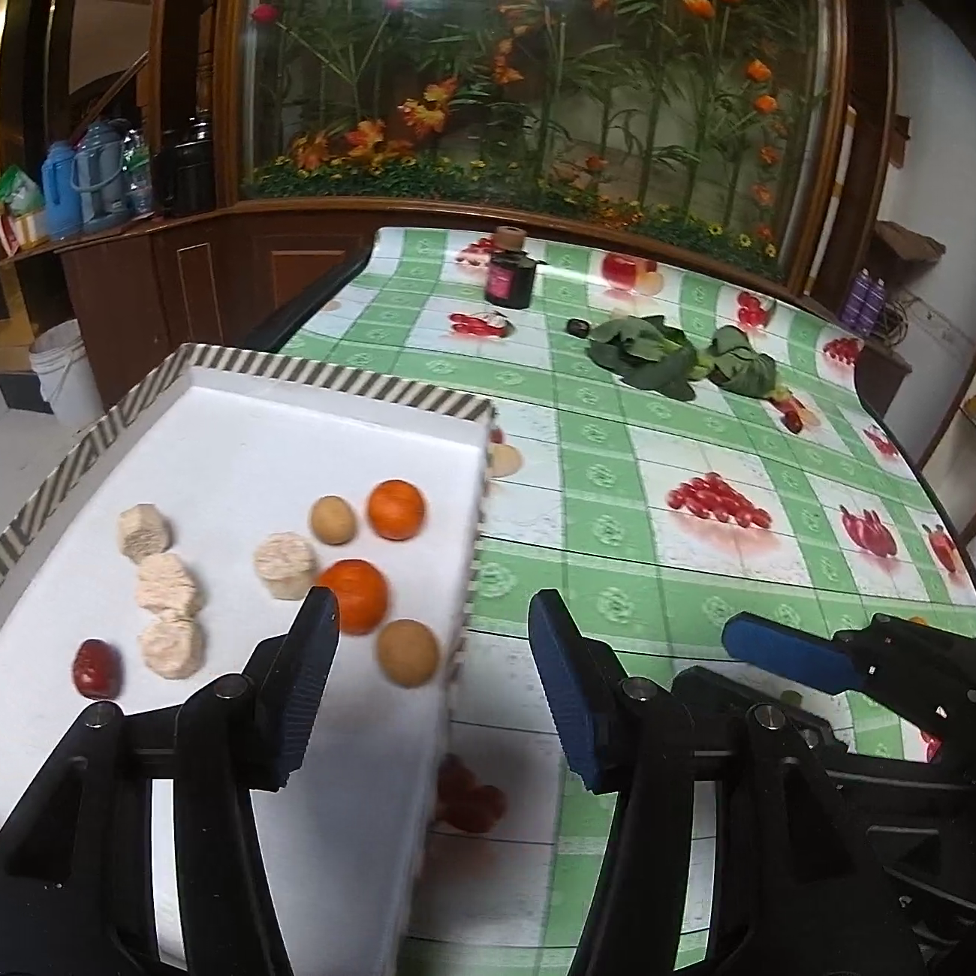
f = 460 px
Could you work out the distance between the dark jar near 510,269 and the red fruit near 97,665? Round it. ~51 centimeters
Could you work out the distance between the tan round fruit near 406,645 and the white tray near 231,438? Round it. ~18 centimeters
